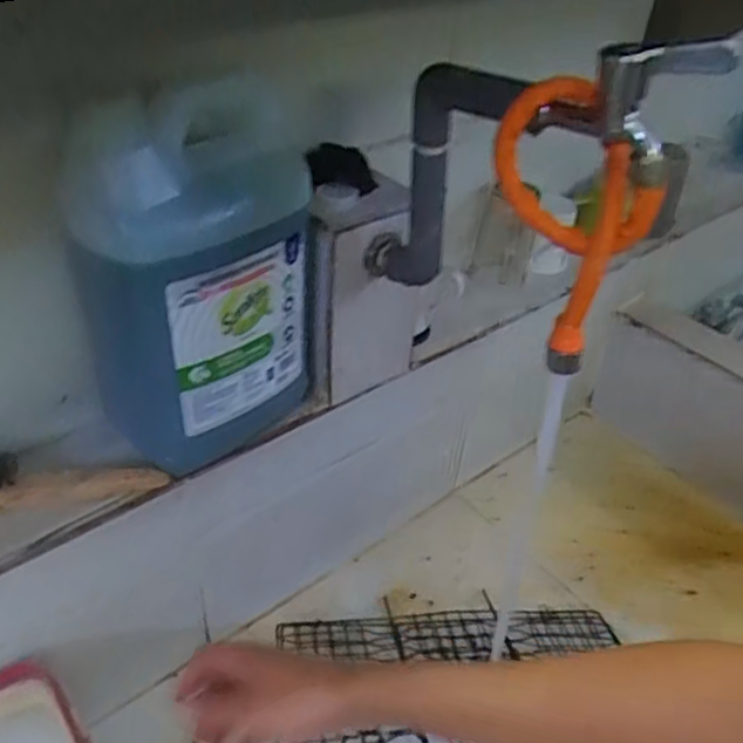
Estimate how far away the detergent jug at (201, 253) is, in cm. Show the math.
Edge pixels: (124, 99), (202, 468)
Actual span ~ 30.0 cm
Span in the image = sqrt((202 - 124)**2 + (468 - 99)**2) = 377 px
Focal length ~ 700 px
Depth = focal length * actual span / span in the image = 700 * 30.0 / 377 = 55.7 cm
